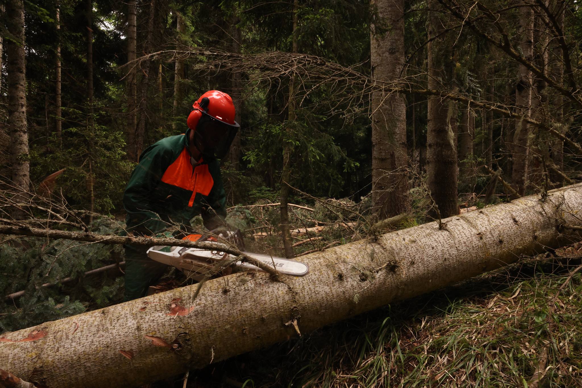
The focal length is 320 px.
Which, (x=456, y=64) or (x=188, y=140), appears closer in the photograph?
(x=188, y=140)

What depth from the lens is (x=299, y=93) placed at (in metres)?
4.06

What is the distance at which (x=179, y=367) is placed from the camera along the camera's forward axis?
178 cm

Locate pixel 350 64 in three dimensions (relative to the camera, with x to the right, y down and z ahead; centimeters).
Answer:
(80, -175, 433)

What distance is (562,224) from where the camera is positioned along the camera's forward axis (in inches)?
90.9

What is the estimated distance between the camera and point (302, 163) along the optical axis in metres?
4.76

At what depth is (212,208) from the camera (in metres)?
2.76

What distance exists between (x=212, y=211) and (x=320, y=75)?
1484 millimetres

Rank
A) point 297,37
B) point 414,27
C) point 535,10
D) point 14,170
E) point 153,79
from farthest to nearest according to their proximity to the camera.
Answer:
point 153,79, point 414,27, point 14,170, point 297,37, point 535,10

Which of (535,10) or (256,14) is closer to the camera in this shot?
(535,10)

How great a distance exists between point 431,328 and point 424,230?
25.1 inches

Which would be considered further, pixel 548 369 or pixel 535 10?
pixel 535 10

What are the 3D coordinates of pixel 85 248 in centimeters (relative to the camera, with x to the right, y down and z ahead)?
(-196, 52, 305)

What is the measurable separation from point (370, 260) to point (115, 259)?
275cm

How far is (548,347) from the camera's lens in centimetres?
157

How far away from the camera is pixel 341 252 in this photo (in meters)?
2.15

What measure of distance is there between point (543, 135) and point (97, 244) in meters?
4.33

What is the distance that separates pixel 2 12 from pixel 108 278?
416 centimetres

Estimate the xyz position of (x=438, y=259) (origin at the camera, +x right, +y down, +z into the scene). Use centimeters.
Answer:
(97, 43, 211)

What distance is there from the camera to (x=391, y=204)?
11.2 ft

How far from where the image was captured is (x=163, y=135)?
7855 millimetres

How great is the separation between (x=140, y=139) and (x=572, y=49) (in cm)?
766

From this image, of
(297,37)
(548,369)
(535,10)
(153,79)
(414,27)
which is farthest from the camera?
(153,79)
